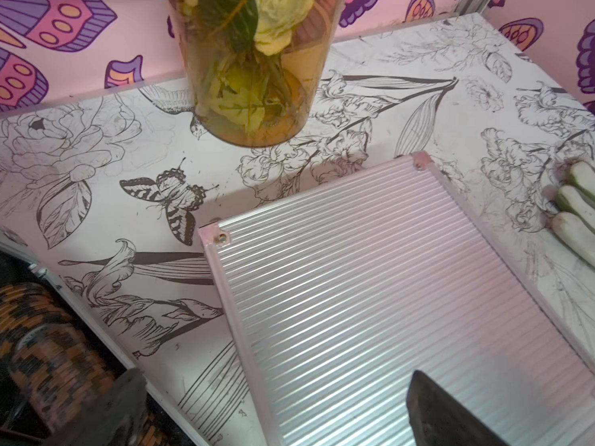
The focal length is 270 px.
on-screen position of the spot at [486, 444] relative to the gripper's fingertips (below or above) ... below
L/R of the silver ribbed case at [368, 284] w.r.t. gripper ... right
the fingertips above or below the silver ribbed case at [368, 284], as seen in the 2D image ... below
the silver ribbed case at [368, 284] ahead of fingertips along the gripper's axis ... 9 centimeters
